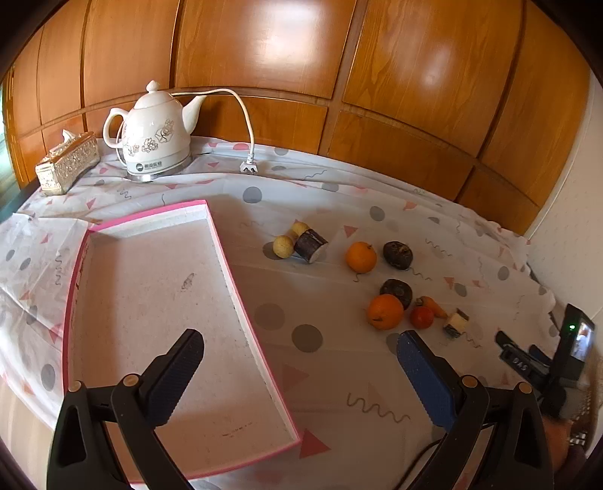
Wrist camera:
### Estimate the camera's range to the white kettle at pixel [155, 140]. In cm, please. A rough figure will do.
31 centimeters

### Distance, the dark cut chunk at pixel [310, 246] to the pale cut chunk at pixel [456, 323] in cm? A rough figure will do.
21 centimeters

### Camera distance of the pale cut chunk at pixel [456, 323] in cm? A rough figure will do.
24 centimeters

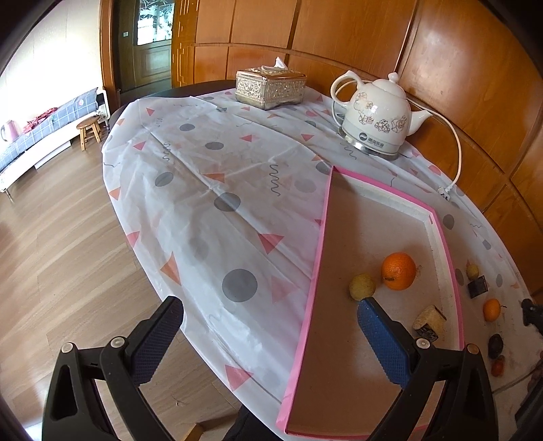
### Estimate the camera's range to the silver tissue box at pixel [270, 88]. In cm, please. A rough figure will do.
41 centimeters

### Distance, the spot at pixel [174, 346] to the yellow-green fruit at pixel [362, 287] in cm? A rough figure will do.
64 centimeters

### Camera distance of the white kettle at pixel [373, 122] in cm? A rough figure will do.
33 centimeters

